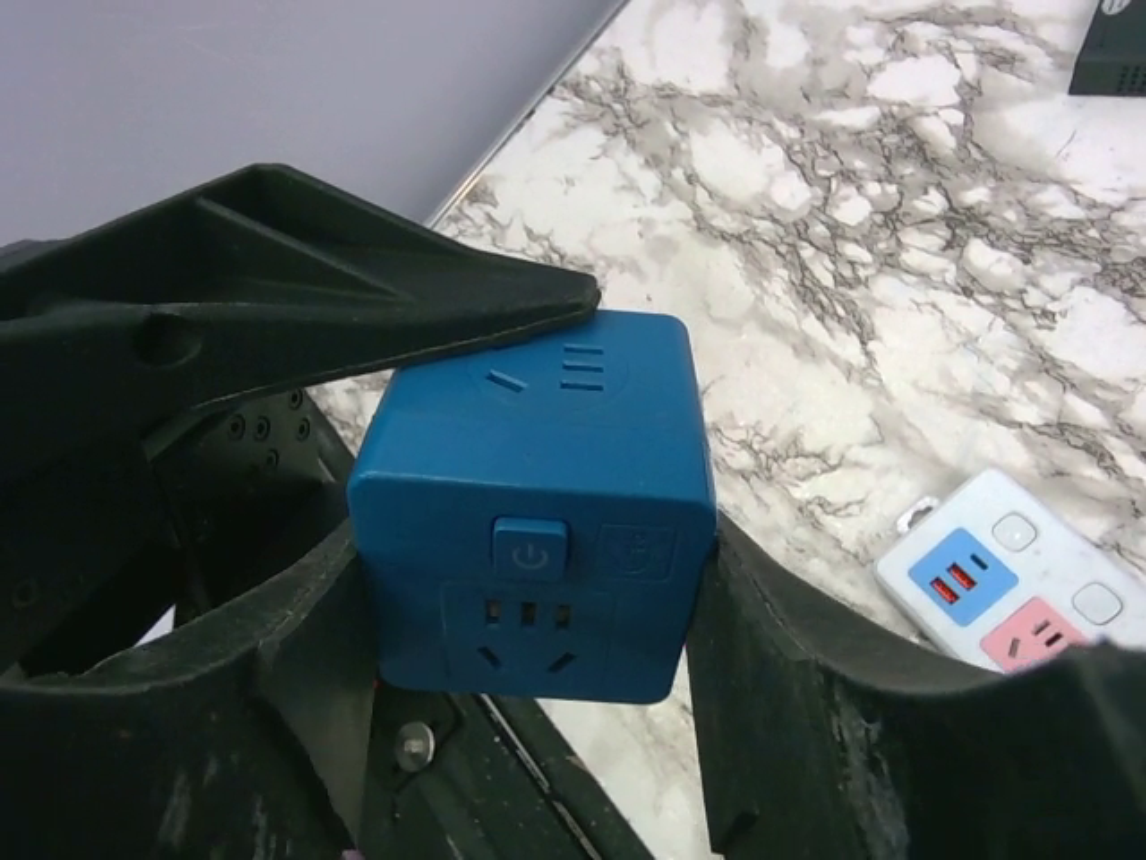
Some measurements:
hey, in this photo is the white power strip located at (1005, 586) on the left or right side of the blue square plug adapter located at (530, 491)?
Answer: Right
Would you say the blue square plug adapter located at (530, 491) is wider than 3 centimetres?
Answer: Yes
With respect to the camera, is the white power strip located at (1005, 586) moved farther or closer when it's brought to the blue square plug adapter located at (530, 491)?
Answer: Closer
